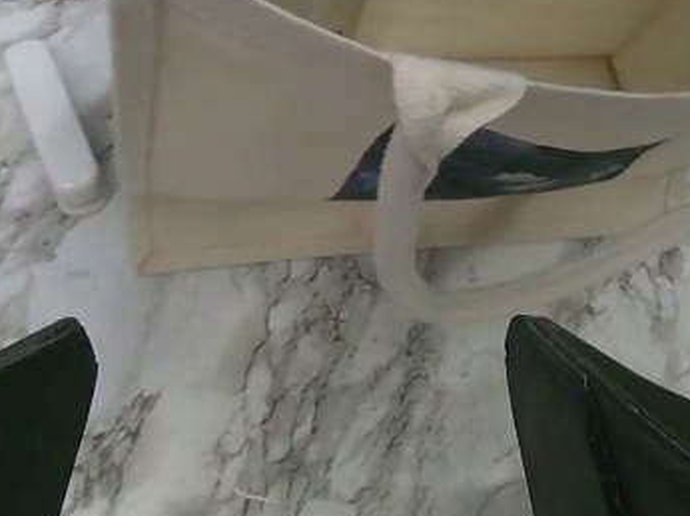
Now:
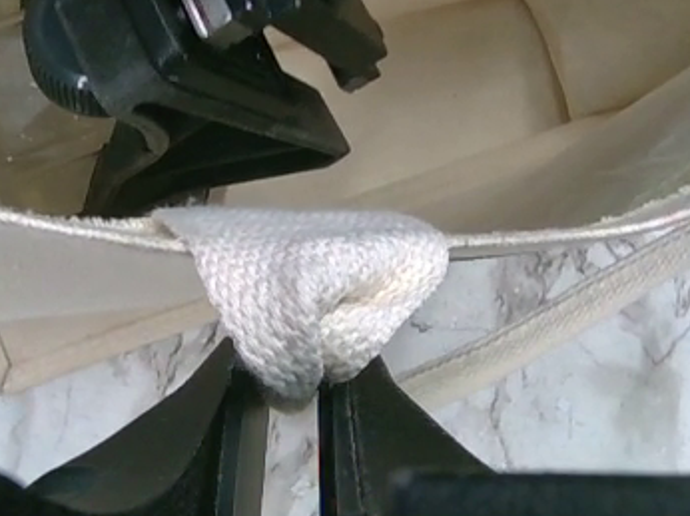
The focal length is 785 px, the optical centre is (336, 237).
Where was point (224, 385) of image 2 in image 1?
on the gripper
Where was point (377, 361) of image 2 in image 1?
on the gripper
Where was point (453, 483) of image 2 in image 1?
on the gripper
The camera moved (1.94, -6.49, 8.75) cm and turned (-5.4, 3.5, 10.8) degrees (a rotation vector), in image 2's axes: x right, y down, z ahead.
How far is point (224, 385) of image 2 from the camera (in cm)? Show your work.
Match in image 1: it moves with the camera, so can't triangulate
Depth ≈ 10.6 cm
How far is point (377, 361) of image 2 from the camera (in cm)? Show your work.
Match in image 1: it moves with the camera, so can't triangulate
Depth ≈ 11.5 cm
